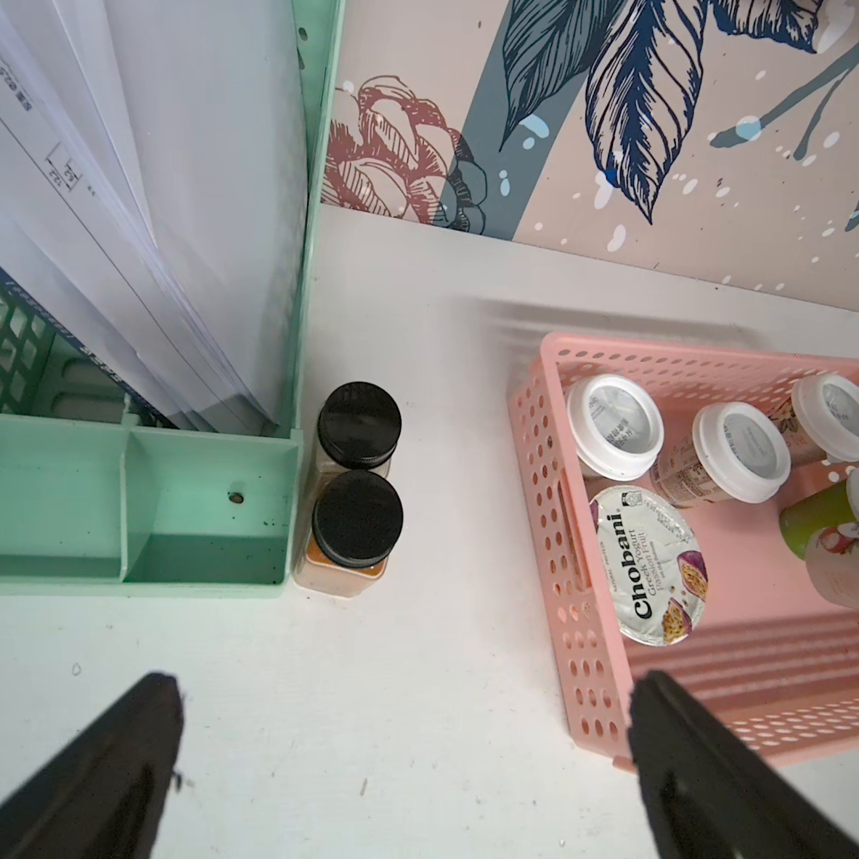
Tell me whether the jaws would still fall short of the lid at (359,415) once pushed 100 millimeters along their axis. Answer yes or no.
Yes
Gripper pointing at the lid at (359,415) with under 50 millimeters of offset from its axis? Answer yes or no.
Yes
my fingertips and the white-lidded jar at (616,418): how far apart? Use a full sentence.
From the end effector fingertips to the white-lidded jar at (616,418) it is 289 millimeters.
